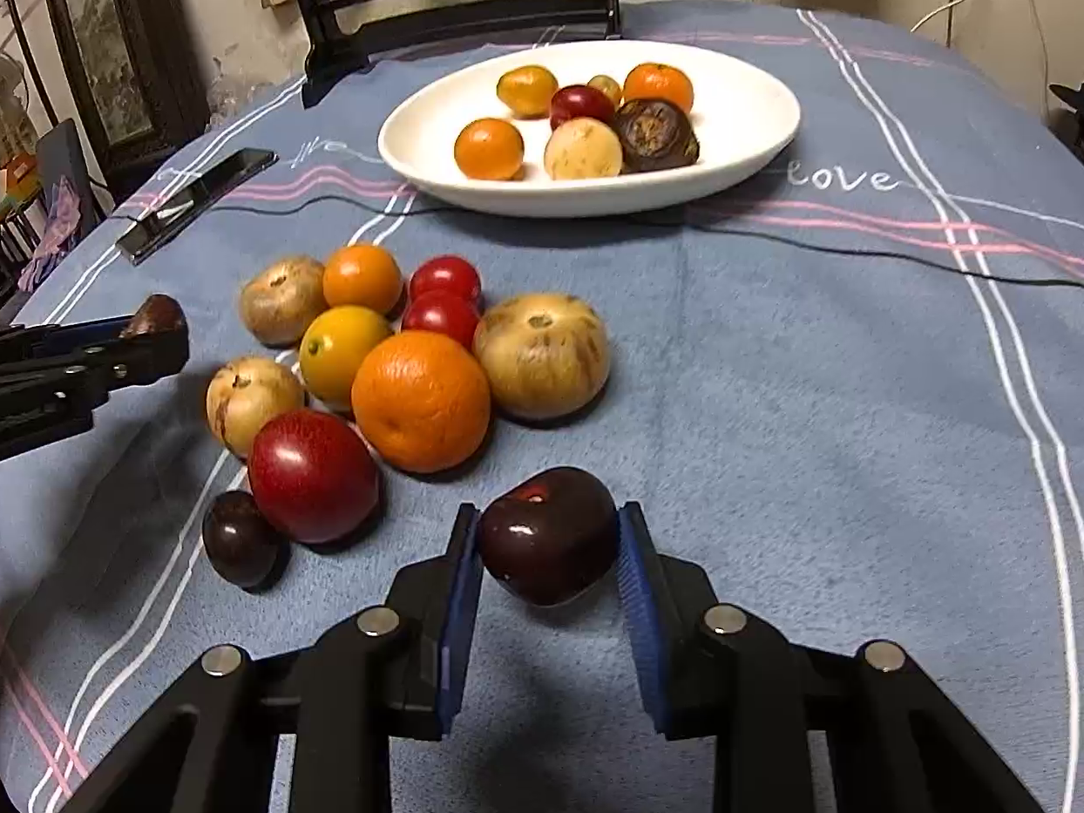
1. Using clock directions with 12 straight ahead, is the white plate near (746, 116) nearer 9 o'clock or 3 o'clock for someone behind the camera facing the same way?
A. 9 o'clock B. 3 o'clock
B
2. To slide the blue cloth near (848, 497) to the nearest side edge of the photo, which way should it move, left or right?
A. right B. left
A
